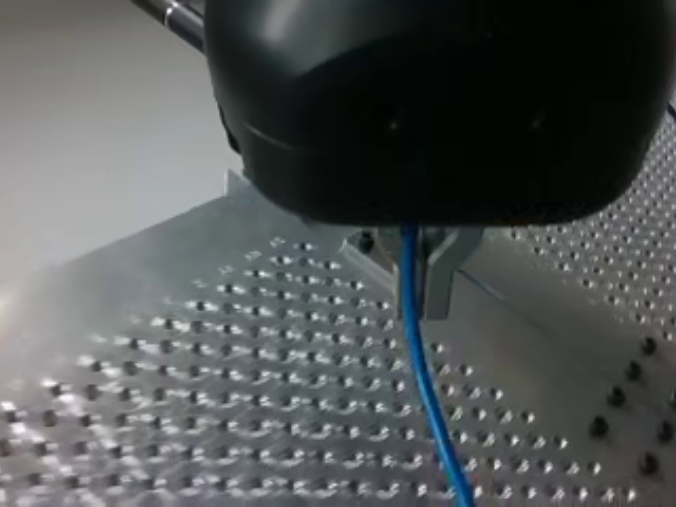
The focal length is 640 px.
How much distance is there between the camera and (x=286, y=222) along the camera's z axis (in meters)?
0.40

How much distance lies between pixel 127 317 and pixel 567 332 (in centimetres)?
25.4

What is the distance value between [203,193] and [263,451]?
0.656ft

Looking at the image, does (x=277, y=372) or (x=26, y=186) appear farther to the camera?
(x=26, y=186)

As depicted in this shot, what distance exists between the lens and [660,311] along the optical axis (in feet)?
1.40

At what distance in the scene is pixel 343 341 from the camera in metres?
0.34

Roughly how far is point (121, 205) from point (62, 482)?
18.7cm

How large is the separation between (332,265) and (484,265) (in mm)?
106

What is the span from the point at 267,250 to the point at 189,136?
0.466ft

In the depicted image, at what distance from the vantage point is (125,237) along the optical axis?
14.87 inches

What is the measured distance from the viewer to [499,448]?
31.2cm

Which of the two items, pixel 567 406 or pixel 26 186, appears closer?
pixel 567 406

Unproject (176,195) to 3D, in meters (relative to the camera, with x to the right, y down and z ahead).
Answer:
(-0.103, -0.037, 0.419)

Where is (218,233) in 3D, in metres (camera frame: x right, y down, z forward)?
(-0.069, -0.012, 0.378)

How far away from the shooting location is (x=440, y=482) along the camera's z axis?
291 millimetres

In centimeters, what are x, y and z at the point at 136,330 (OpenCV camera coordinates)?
(-9.6, 3.7, 31.4)

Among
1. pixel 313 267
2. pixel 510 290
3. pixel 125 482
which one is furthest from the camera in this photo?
pixel 510 290

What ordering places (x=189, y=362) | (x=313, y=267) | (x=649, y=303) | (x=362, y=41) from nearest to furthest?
1. (x=362, y=41)
2. (x=189, y=362)
3. (x=313, y=267)
4. (x=649, y=303)

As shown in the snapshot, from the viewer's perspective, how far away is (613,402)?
353mm

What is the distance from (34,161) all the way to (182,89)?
0.15m

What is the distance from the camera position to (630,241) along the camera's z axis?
484 millimetres

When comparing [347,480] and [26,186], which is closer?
[347,480]

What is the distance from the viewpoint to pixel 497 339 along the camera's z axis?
369 mm
